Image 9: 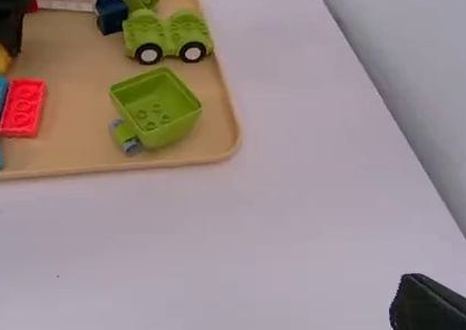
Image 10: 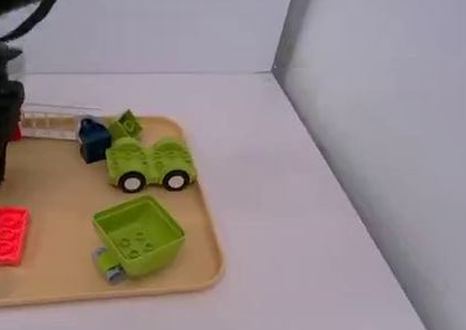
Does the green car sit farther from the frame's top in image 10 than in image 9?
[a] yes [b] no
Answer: [a] yes
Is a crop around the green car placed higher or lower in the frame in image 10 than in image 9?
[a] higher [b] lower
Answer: [b] lower
